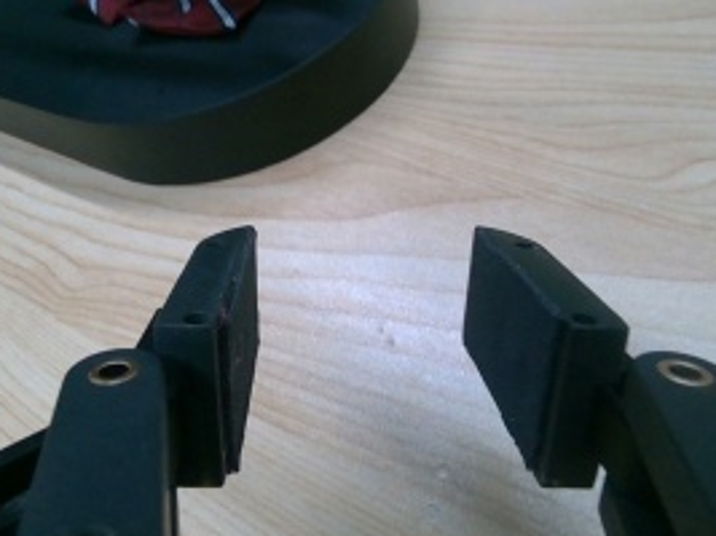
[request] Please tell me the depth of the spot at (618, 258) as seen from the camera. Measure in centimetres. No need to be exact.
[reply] It's 15 centimetres away.
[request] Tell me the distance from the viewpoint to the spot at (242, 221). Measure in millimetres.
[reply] 185 millimetres.
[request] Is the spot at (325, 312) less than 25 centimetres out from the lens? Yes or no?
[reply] yes
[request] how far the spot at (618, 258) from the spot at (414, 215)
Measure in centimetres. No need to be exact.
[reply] Best guess: 5 centimetres.
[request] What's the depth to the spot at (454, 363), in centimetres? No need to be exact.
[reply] About 14 centimetres.
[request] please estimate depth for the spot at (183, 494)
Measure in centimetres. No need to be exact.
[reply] Estimated at 14 centimetres.
